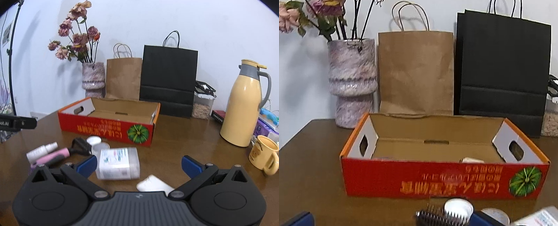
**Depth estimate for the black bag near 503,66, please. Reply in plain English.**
Roughly 0.603 m from the viewpoint.

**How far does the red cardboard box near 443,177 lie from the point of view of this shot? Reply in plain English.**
Somewhere near 0.341 m.

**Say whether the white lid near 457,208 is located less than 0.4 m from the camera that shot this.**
yep

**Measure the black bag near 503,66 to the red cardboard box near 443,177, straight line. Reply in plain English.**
My estimate is 0.388 m.

